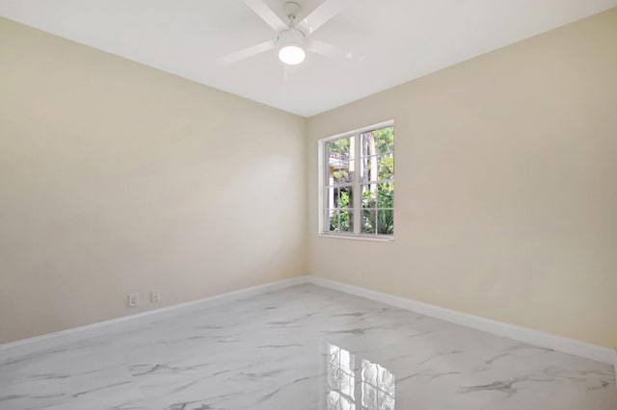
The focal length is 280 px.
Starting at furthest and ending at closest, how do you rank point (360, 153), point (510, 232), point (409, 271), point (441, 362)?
point (360, 153)
point (409, 271)
point (510, 232)
point (441, 362)

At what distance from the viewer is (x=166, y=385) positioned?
184 centimetres

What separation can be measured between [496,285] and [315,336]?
1772 mm

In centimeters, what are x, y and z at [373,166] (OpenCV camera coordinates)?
(90, -54, 382)

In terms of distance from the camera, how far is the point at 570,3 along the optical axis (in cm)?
204

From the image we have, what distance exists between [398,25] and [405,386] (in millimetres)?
2730

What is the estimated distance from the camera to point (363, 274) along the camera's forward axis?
12.2ft

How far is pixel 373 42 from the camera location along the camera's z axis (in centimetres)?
252

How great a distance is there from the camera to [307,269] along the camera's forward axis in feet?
14.9

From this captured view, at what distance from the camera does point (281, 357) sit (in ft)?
7.25

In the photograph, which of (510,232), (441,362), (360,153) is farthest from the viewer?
(360,153)

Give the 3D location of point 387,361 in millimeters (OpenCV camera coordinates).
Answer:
(608, 1212, 2141)

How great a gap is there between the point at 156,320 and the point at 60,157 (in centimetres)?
182

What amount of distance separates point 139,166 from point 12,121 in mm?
945

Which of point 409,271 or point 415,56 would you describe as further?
point 409,271

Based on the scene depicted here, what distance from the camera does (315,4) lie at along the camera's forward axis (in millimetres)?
2027

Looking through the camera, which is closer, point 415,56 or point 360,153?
point 415,56

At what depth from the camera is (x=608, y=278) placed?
2.09 m

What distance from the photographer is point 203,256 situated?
11.0 ft

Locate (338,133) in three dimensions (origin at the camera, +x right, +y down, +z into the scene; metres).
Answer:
(0.45, -1.06, 4.10)

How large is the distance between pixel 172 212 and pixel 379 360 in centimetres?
255

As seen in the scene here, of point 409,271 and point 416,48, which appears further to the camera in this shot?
point 409,271

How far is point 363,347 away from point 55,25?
377 cm
